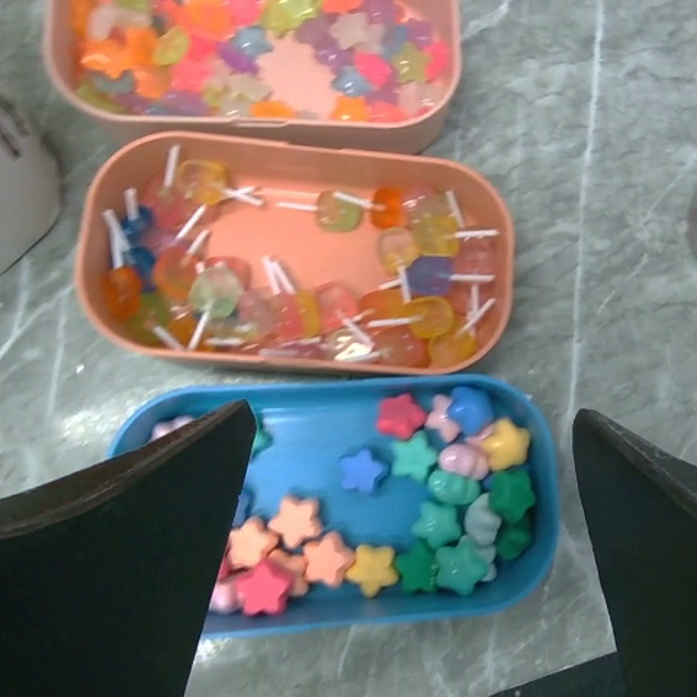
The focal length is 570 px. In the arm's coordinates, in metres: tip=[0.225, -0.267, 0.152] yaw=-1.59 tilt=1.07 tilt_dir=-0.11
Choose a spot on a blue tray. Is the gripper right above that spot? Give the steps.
Blue tray: pixel (317, 421)
Where the gripper would land: (381, 437)
Gap right in the picture ≈ -0.030 m
Gap up in the picture ≈ 0.007 m
Picture right, in the arm's axes = (cos(yaw), sin(yaw)) = (cos(-1.59), sin(-1.59)) = (-0.019, -1.000)
Picture up, in the arm's axes = (-sin(yaw), cos(yaw)) = (1.000, -0.019)
Move = gap right · picture right + gap up · picture up = -0.030 · (-0.019, -1.000) + 0.007 · (1.000, -0.019) = (0.008, 0.030) m
New position = tip + move = (0.225, -0.267) + (0.008, 0.030) = (0.233, -0.237) m
Distance to move = √(0.008² + 0.030²) = 0.031 m
Lined up (within 0.02 m)? 0.031 ≥ 0.02, so no
